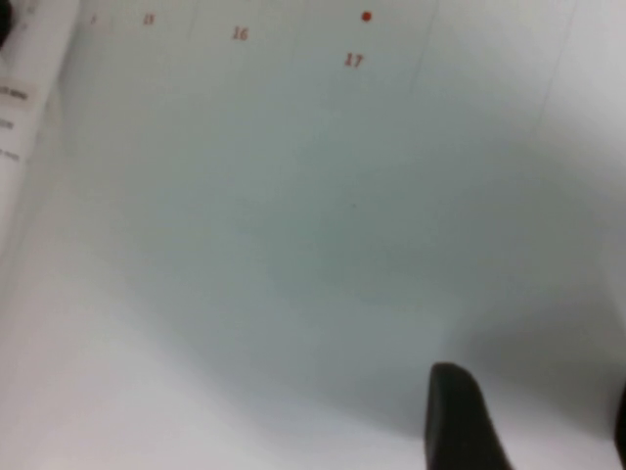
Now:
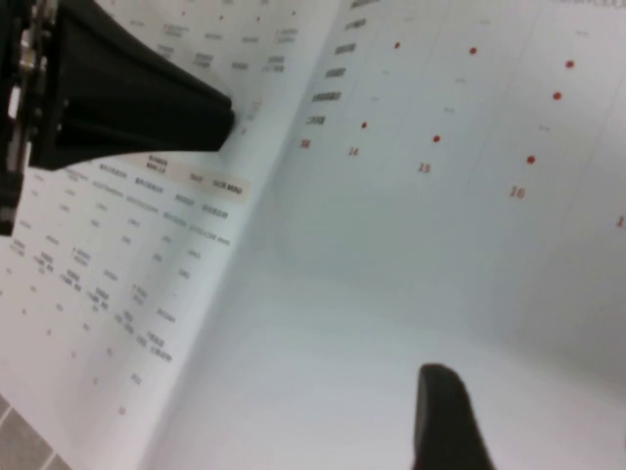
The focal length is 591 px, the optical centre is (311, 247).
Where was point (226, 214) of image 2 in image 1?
[11, 124]
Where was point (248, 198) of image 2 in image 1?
[36, 105]
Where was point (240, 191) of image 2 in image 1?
[25, 97]
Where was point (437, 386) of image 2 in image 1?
on the gripper
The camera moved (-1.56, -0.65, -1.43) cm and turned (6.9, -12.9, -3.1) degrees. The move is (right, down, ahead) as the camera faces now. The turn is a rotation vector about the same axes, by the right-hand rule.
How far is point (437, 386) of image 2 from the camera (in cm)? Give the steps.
Same point in image 1: it moves with the camera, so can't triangulate
Depth ≈ 10.3 cm
